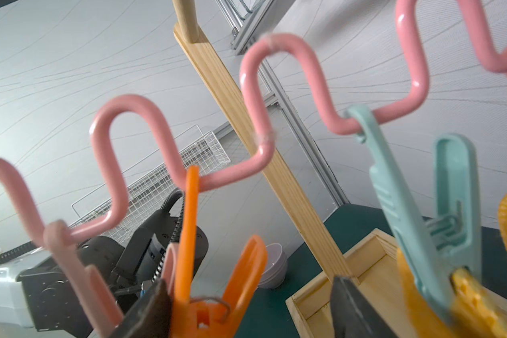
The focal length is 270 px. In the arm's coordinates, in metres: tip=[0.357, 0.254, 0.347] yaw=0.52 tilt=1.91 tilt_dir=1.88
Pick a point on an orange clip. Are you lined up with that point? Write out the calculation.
Orange clip: pixel (188, 238)
Spot straight below the gripper: (247, 293)
Gap right in the image ≈ -0.008 m
Gap up in the image ≈ -0.002 m
Image right, in the arm's axes = (cos(yaw), sin(yaw)) = (cos(0.52), sin(0.52)) = (0.868, 0.497)
Image up, in the arm's axes = (-sin(yaw), cos(yaw)) = (-0.497, 0.868)
Move = gap right × image right + gap up × image up = -0.008 × (0.868, 0.497) + (-0.002) × (-0.497, 0.868) = (-0.006, -0.006) m
Goal = tip + move = (0.357, 0.254) + (-0.006, -0.006) = (0.351, 0.248) m
Distance to move = √((-0.006)² + (-0.006)²) = 0.008 m
Lined up (within 0.02 m)? 0.008 < 0.02, so yes
